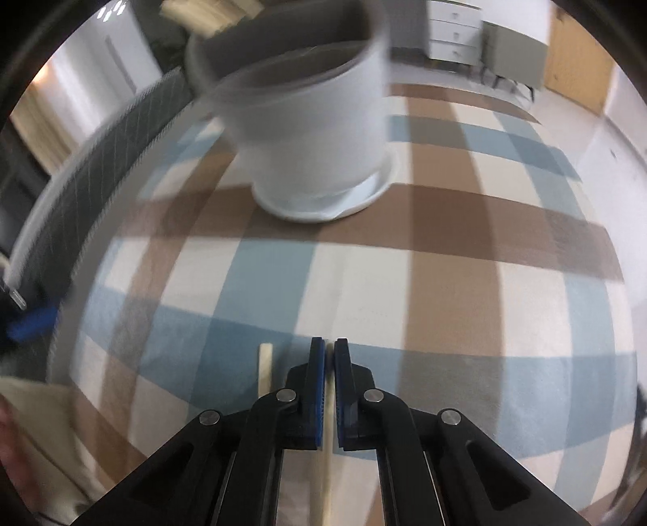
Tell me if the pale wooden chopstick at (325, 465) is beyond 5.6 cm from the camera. yes
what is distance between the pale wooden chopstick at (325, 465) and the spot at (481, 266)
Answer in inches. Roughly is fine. 6 in
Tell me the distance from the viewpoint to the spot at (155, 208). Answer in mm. 238 mm
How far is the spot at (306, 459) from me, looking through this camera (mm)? 110 mm
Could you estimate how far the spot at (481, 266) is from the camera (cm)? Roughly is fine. 14 cm
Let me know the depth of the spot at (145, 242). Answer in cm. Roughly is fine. 21 cm
